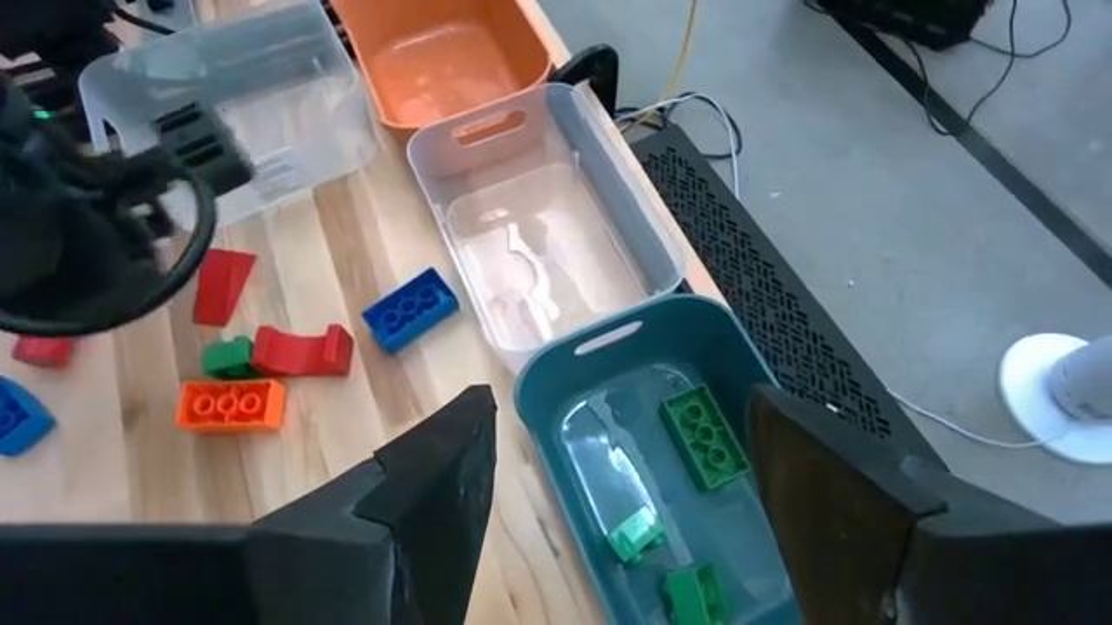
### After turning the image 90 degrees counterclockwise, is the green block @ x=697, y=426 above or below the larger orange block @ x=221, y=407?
Above

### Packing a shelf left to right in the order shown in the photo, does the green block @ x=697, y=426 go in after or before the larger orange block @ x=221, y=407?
After

